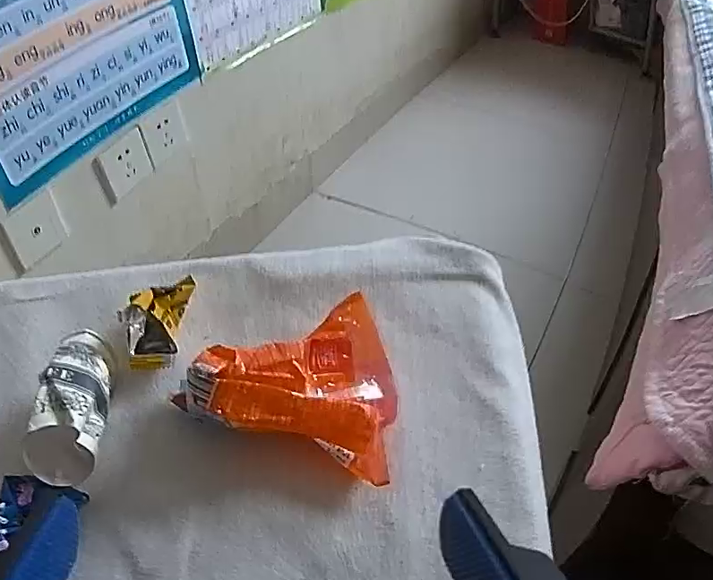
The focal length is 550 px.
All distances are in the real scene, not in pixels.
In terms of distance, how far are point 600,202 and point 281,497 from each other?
46.56 inches

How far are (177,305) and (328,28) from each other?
3.105 ft

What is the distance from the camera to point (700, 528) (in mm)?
342

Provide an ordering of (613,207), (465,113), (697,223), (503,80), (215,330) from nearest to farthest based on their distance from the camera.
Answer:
(215,330), (697,223), (613,207), (465,113), (503,80)

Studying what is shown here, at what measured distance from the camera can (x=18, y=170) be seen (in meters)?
0.600

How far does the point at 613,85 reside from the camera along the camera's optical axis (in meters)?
1.714

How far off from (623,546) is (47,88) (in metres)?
0.792

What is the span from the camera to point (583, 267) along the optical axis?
42.53 inches

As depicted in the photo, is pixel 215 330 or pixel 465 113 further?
pixel 465 113

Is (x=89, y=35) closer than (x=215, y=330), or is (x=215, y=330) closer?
(x=215, y=330)

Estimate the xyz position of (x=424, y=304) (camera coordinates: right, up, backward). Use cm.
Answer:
(4.7, -0.9, -38.3)

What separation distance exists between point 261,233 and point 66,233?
0.487 meters

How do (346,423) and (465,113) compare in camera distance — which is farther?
(465,113)

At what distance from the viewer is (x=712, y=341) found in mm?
327

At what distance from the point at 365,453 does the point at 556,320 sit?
2.586 ft

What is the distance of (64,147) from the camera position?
2.144ft

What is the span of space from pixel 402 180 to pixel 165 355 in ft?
3.328

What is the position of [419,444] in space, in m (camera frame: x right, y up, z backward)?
(0.038, -0.088, -0.310)

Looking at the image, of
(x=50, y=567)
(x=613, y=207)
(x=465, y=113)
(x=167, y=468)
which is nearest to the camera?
(x=50, y=567)

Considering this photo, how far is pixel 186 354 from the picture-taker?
0.359 m

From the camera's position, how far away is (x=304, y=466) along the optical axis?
0.984 ft

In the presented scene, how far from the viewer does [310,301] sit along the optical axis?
0.387 metres

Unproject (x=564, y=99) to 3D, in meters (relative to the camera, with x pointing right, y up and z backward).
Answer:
(0.679, 0.610, -1.607)
